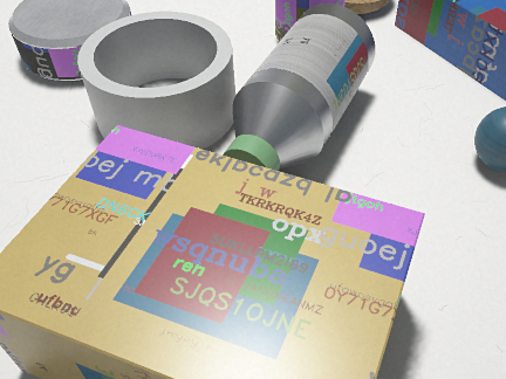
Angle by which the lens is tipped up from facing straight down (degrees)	43 deg
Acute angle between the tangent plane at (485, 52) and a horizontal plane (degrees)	90 deg
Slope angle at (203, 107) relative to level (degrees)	90 deg
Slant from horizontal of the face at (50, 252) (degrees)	0 deg
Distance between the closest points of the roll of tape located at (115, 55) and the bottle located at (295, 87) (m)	0.012 m
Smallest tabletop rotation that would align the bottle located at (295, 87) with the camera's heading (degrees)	29 deg
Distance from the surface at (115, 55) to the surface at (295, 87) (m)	0.140 m
